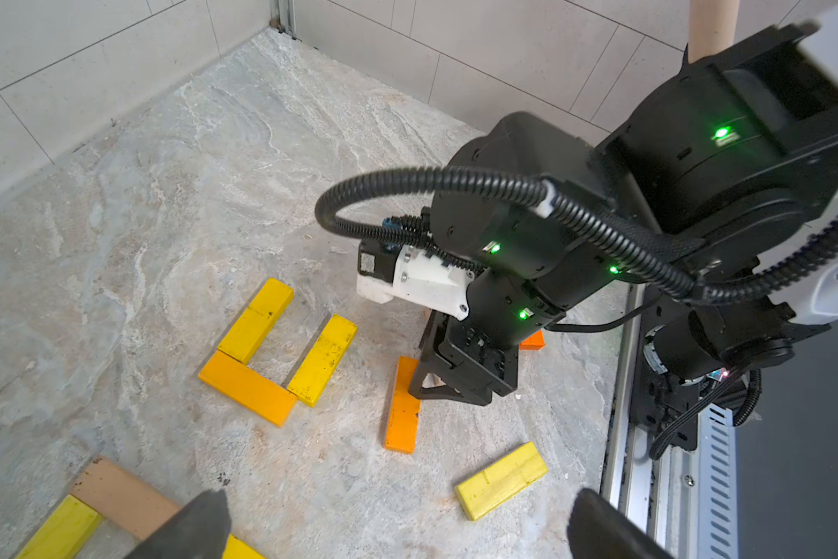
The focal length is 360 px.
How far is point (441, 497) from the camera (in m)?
0.329
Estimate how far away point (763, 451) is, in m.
0.402
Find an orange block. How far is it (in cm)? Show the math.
Location: (225, 373)
Opposite edges: (207, 363), (289, 412)
Size in the image = √((289 - 207)² + (412 - 363)²) = 96 px
Actual size ≈ 9.1 cm
Depth = focal length × actual size / size in the image = 360 × 9.1 / 96 = 34.1 cm
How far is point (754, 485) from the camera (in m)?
0.382
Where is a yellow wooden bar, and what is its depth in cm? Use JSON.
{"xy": [318, 367], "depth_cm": 35.2}
